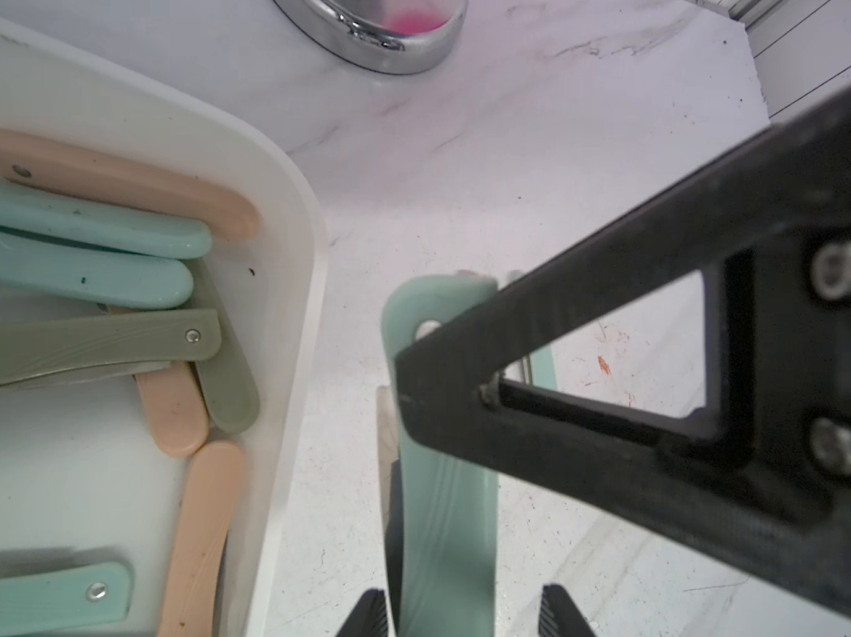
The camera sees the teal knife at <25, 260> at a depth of 0.164 meters.
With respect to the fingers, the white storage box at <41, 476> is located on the left.
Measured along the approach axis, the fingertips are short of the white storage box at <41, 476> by 0.068 meters.
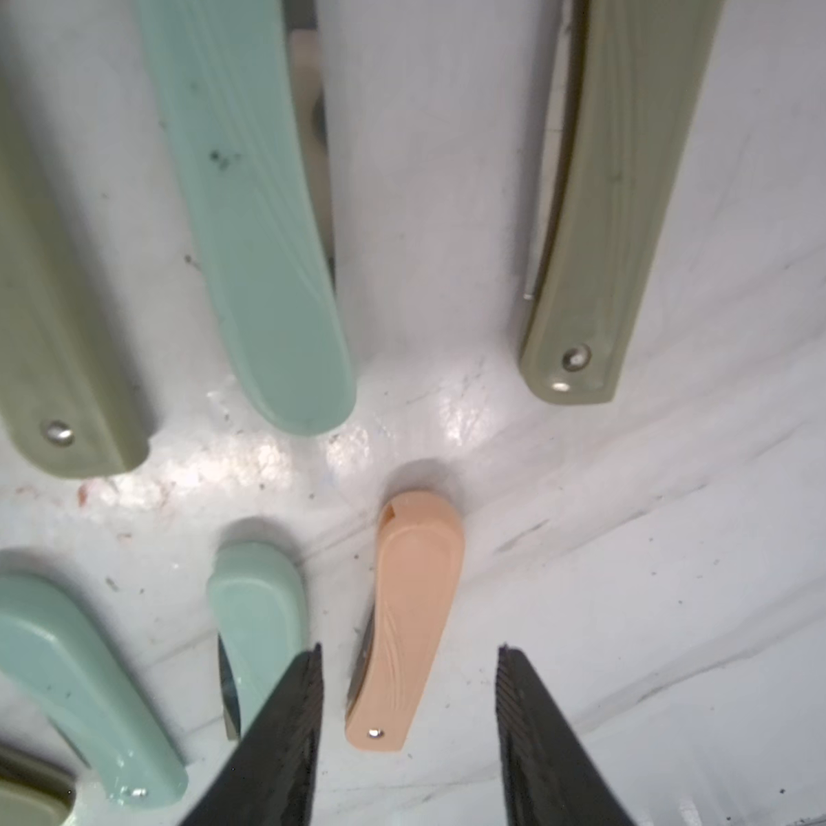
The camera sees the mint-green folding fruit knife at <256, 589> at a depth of 0.110 meters.
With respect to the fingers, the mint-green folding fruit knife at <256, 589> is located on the left.
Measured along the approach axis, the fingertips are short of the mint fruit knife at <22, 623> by 0.011 meters.
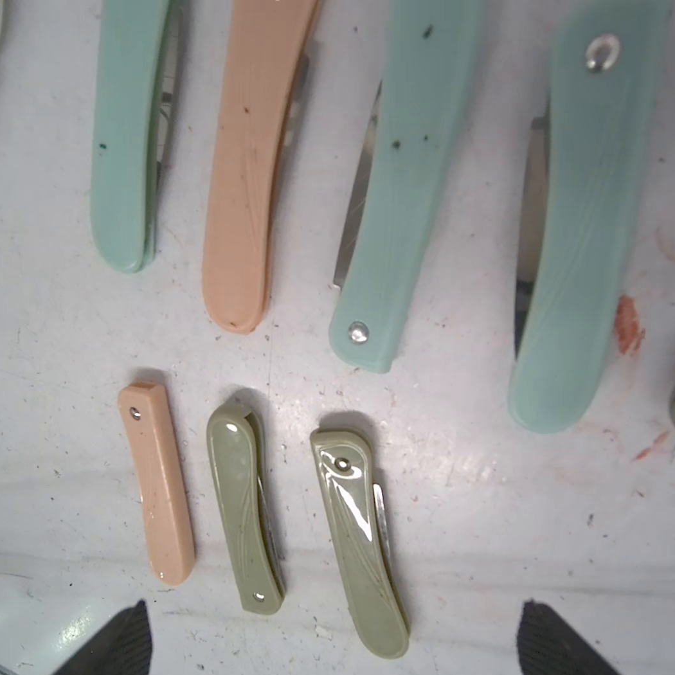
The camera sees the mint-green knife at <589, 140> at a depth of 0.097 meters.
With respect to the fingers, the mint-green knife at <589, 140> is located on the right.
